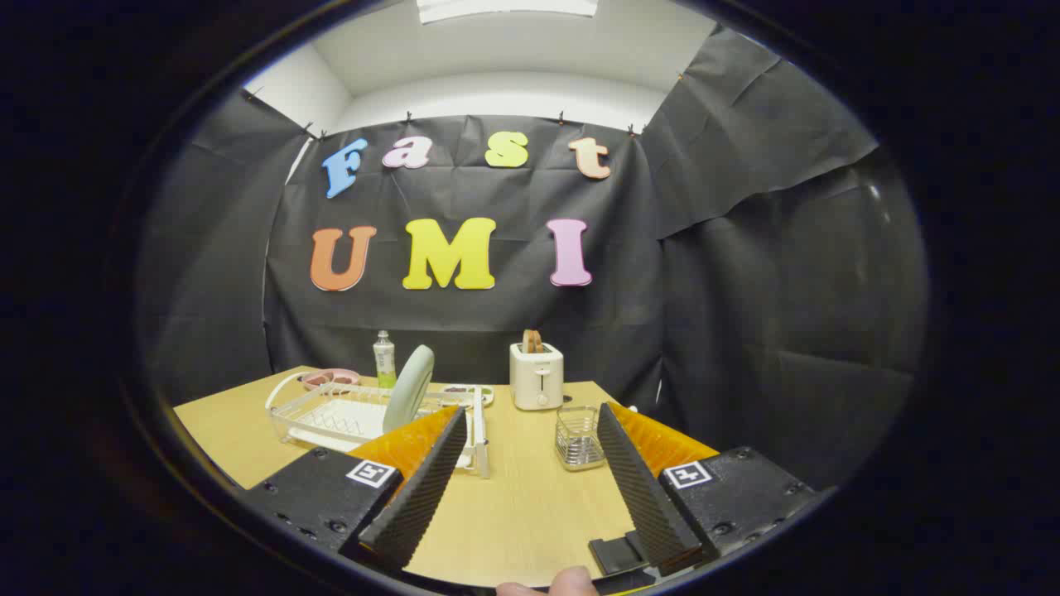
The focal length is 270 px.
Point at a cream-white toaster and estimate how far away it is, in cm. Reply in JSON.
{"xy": [535, 369], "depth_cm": 61.8}
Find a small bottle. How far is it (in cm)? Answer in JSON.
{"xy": [384, 346], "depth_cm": 64.4}
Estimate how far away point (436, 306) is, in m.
0.918
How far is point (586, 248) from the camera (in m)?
1.031
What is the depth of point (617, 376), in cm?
102.0
